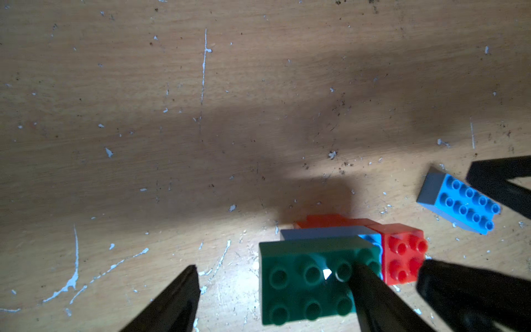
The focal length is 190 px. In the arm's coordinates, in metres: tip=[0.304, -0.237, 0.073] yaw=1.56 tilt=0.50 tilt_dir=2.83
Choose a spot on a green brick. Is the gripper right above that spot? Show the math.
Green brick: at (297, 295)
Going straight down, the gripper lands at: (270, 273)
Error right in the image: about 0.008 m
Error up in the image: about 0.000 m
Image right, in the arm's axes = (cos(yaw), sin(yaw)) = (cos(1.56), sin(1.56)) = (0.011, 1.000)
Image up, in the arm's axes = (-sin(yaw), cos(yaw)) = (-1.000, 0.011)
Move = error right * image right + error up * image up = 0.008 * (0.011, 1.000) + 0.000 * (-1.000, 0.011) = (0.000, 0.008) m
Target = tip + move = (0.304, -0.237) + (0.000, 0.008) = (0.304, -0.229) m
Distance to move = sqrt(0.000^2 + 0.008^2) = 0.008 m
Lined up (within 0.02 m)? 0.008 < 0.02, so yes
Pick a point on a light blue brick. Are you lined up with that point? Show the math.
Light blue brick: at (447, 196)
Going straight down, the gripper lands at: (270, 273)
Error right in the image: about 0.158 m
Error up in the image: about 0.027 m
Image right, in the arm's axes = (cos(yaw), sin(yaw)) = (cos(1.56), sin(1.56)) = (0.011, 1.000)
Image up, in the arm's axes = (-sin(yaw), cos(yaw)) = (-1.000, 0.011)
Move = error right * image right + error up * image up = 0.158 * (0.011, 1.000) + 0.027 * (-1.000, 0.011) = (-0.025, 0.158) m
Target = tip + move = (0.304, -0.237) + (-0.025, 0.158) = (0.279, -0.079) m
Distance to move = sqrt((-0.025)^2 + 0.158^2) = 0.160 m
Lined up (within 0.02 m)? 0.160 >= 0.02, so no
